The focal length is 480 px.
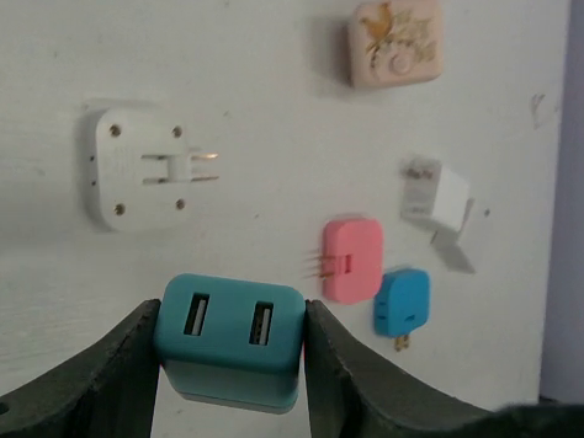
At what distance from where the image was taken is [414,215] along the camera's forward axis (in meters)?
0.432

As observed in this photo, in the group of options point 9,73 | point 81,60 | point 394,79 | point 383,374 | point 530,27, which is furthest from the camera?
point 530,27

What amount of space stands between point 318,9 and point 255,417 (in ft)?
0.975

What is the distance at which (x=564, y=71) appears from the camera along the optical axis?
74.8 cm

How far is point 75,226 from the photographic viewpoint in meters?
0.240

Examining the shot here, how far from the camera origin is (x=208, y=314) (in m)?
0.127

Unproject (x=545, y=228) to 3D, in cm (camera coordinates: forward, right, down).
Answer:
(69.2, 35.4, 1.3)

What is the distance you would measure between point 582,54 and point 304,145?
597 millimetres

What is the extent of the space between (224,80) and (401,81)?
0.392 ft

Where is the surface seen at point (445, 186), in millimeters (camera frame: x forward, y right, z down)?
(431, 134, -29)

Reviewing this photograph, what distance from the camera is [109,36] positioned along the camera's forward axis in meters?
0.245

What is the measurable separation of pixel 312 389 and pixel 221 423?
22.2cm

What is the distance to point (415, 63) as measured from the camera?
0.325 meters

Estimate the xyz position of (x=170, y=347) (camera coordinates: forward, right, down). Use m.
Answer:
(0.122, -0.031, 0.033)

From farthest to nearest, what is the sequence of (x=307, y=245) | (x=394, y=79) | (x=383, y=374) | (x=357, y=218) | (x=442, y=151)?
(x=442, y=151) → (x=357, y=218) → (x=307, y=245) → (x=394, y=79) → (x=383, y=374)

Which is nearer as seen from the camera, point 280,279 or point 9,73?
point 9,73

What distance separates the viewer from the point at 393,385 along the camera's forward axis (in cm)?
8.3

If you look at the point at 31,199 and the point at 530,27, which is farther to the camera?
the point at 530,27

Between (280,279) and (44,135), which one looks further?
(280,279)

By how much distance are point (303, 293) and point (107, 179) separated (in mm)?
178

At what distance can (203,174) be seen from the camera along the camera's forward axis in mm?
293

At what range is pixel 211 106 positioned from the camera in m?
0.293

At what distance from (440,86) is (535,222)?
0.976ft
